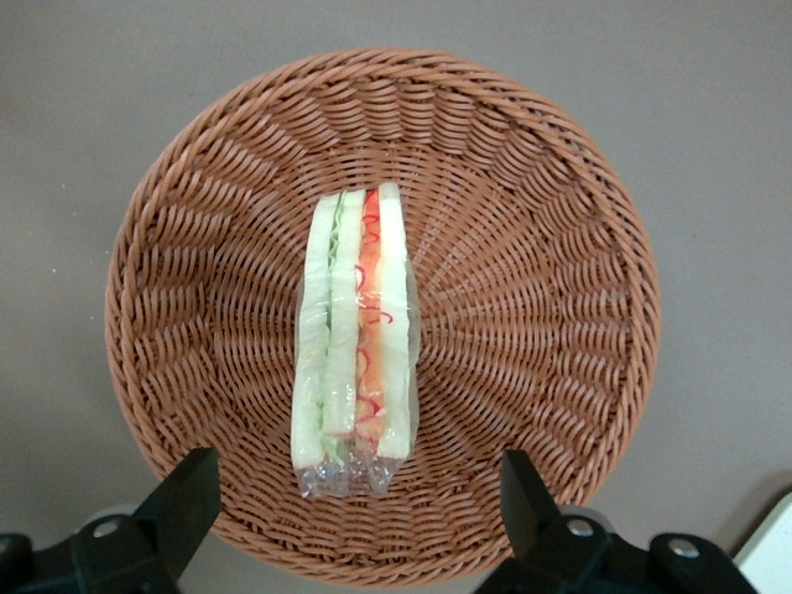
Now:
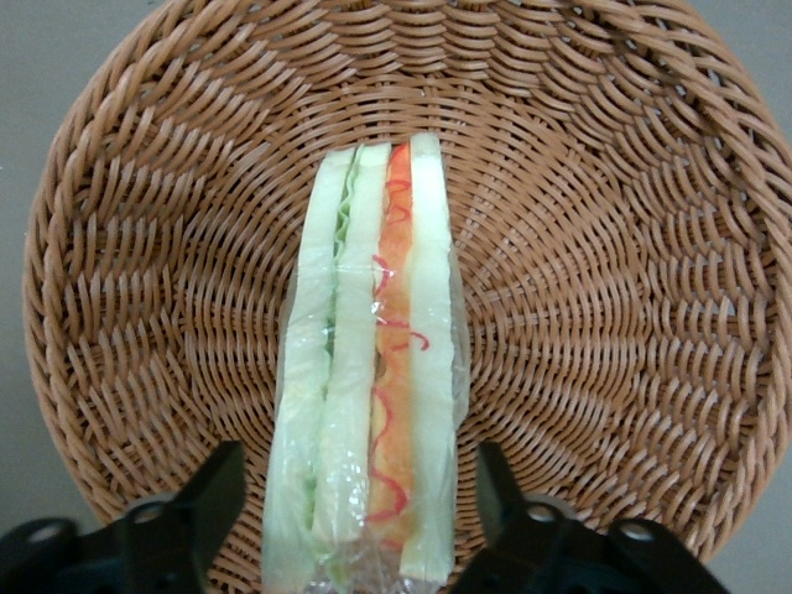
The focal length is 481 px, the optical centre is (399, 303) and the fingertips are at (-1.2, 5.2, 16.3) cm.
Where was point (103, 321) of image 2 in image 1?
[158, 322]
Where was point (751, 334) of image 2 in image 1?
[620, 314]
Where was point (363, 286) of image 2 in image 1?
[349, 284]
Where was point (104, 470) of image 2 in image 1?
[159, 434]
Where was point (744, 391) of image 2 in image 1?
[620, 354]
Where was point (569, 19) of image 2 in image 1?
[479, 107]
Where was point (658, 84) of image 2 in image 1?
[541, 148]
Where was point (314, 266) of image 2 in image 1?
[316, 274]
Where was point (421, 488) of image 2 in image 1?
[389, 401]
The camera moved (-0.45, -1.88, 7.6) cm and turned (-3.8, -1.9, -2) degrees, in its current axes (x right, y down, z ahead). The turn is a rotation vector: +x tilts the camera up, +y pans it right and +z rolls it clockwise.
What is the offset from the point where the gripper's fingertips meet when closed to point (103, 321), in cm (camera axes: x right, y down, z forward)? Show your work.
Match in image 1: (158, 322)
Lens distortion: small
With the camera's turn undone = (158, 322) rotated by (3.8, 1.9, 2) degrees = (178, 282)
Parallax in x = 178 − 103 = 75 px
Pixels from centre = 178 − 399 = -221 px
Depth = (focal length × move right − pixels from centre × move ahead) / parallax = (481 × (-0.45) − (-221) × 7.6) / 75 = (-216.45 − (-1679.6)) / 75 = 1463.15 / 75 = 19.5 cm
Right of the camera = (x − centre x) × depth / focal length = (103 − 399) × 19.5 / 481 = -12.0 cm
Down from the camera = (y − centre y) × depth / focal length = (321 − 303) × 19.5 / 481 = 0.7 cm
From the fingertips = (right, down, depth) − fingertips = (-12.0, 0.7, 19.5) − (-1.2, 5.2, 16.3) = (-10.8, -4.5, 3.2) cm
If I closed now, would that point be between the fingertips? no
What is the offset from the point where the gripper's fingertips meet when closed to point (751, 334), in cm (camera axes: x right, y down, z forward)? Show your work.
Match in image 1: (620, 314)
Lens distortion: small
With the camera's turn undone = (620, 314) rotated by (3.8, 1.9, 2) degrees = (640, 290)
Parallax in x = 640 − 751 = -111 px
Pixels from centre = 640 − 399 = 241 px
Depth = (focal length × move right − pixels from centre × move ahead) / parallax = (481 × (-0.45) − 241 × 7.6) / (-111) = (-216.45 − 1831.6) / (-111) = -2048.05 / (-111) = 18.5 cm
Right of the camera ≈ 13.7 cm
Down from the camera ≈ 1.2 cm
From the fingertips = (right, down, depth) − fingertips = (13.7, 1.2, 18.5) − (-1.2, 5.2, 16.3) = (14.9, -4.0, 2.2) cm
If I closed now, would that point be between the fingertips? no
